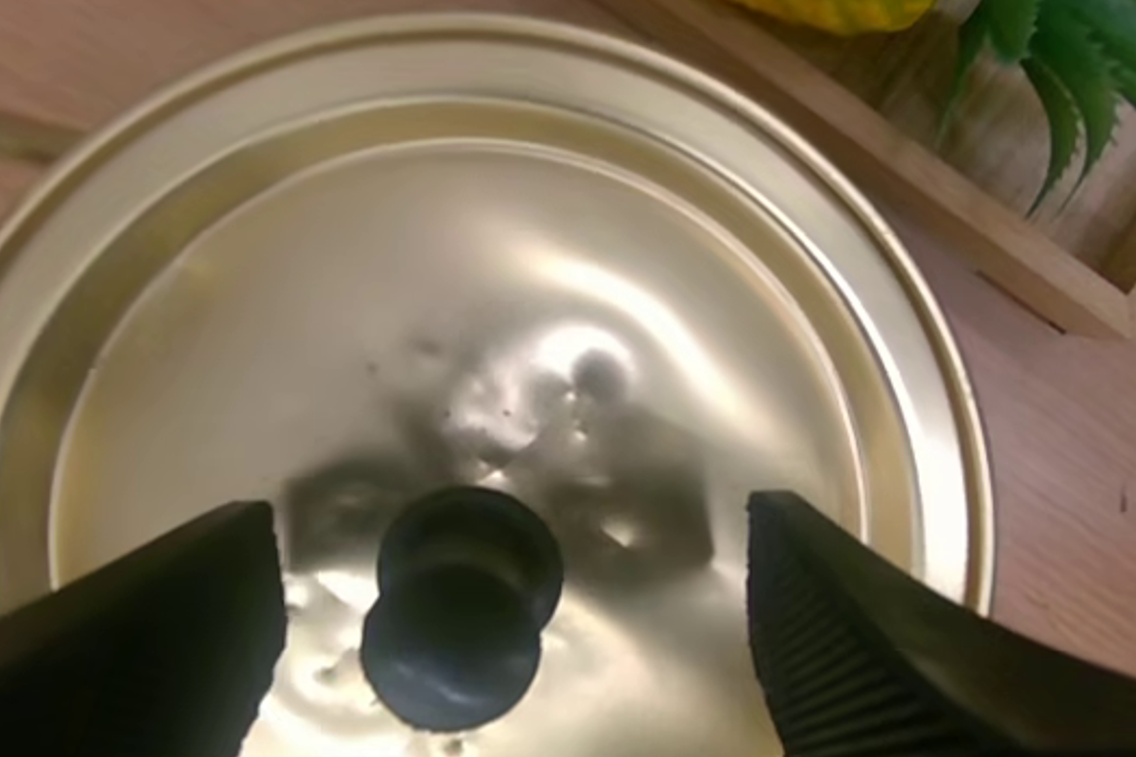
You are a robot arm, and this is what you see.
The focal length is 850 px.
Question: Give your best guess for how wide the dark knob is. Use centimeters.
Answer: around 2 centimeters

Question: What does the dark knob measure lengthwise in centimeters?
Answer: around 3 centimeters

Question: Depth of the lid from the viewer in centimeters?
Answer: around 13 centimeters

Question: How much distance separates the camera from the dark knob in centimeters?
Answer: around 11 centimeters

